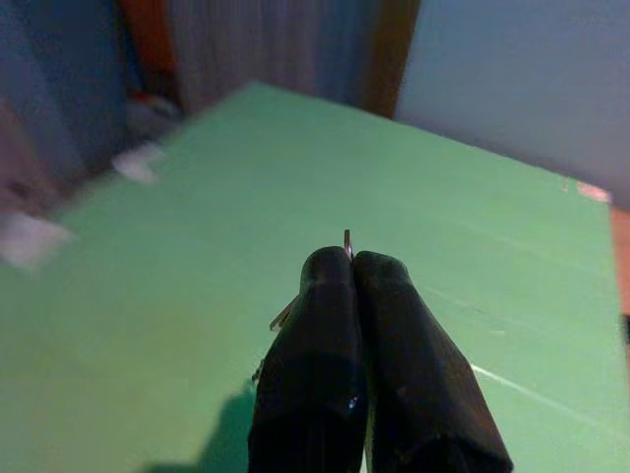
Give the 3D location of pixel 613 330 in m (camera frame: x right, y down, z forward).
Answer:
(0.204, 0.064, 0.271)

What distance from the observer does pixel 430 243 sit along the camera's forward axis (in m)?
0.323

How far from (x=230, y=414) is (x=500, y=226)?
265 millimetres

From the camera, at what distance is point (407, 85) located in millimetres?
472

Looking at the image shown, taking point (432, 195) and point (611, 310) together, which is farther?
point (432, 195)

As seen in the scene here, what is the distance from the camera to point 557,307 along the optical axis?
0.282m

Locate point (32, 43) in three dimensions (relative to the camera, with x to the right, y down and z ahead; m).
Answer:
(-0.569, -0.388, 0.810)

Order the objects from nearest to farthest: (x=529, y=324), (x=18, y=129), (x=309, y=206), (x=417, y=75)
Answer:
(x=529, y=324) < (x=309, y=206) < (x=417, y=75) < (x=18, y=129)

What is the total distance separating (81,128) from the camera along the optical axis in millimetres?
945

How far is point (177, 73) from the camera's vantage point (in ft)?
2.703

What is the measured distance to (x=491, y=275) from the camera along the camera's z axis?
0.302 m

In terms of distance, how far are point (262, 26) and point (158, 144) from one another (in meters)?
0.383

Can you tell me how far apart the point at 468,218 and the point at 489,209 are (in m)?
0.028

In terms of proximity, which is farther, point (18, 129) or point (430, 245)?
point (18, 129)

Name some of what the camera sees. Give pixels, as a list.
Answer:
- keys (347,239)

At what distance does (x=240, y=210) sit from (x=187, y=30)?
0.589 m

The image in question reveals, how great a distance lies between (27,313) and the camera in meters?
0.254

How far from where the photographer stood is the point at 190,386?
0.224 m
